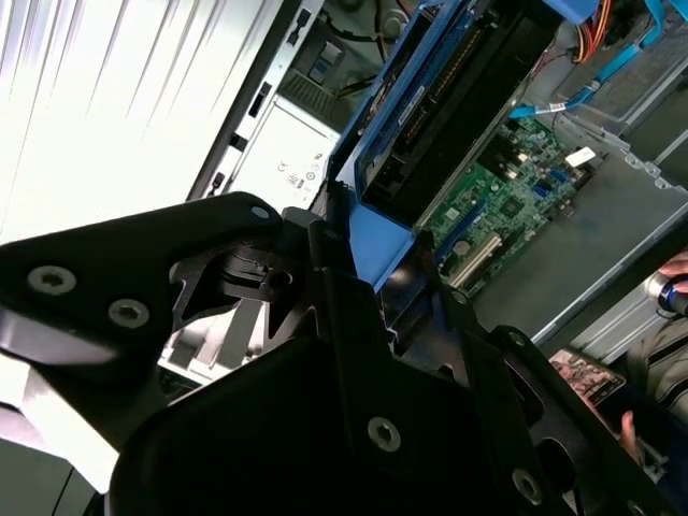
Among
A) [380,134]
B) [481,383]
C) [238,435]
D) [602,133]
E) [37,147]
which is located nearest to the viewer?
[238,435]

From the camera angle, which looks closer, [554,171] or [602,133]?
[602,133]

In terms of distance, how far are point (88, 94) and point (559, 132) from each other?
1.691ft

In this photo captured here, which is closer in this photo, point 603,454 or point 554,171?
point 603,454

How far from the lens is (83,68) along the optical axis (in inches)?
17.75

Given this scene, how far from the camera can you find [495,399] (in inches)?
3.29

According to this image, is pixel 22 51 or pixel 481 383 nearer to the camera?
pixel 481 383

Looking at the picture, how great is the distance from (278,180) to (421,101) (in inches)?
8.88

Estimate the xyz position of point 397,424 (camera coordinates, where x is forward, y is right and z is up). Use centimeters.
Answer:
(6.8, 0.9, -2.7)

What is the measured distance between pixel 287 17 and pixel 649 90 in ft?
0.893

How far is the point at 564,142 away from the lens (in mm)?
458

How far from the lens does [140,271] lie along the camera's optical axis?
0.074 m

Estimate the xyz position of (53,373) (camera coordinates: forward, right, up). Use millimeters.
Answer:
(63, -44, -18)

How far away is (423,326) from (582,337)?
596 millimetres

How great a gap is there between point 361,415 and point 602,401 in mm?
763

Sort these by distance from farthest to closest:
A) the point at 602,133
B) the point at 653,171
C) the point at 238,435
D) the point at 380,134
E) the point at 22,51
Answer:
1. the point at 22,51
2. the point at 602,133
3. the point at 653,171
4. the point at 380,134
5. the point at 238,435

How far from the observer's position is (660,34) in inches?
13.21

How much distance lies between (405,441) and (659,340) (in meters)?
0.961

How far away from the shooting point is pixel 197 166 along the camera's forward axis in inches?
12.72

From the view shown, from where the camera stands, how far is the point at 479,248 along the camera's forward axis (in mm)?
517

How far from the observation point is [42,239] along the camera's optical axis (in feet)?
0.230

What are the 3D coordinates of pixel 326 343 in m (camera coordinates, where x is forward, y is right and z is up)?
(0.079, -0.003, -0.016)

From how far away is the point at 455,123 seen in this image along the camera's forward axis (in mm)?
128
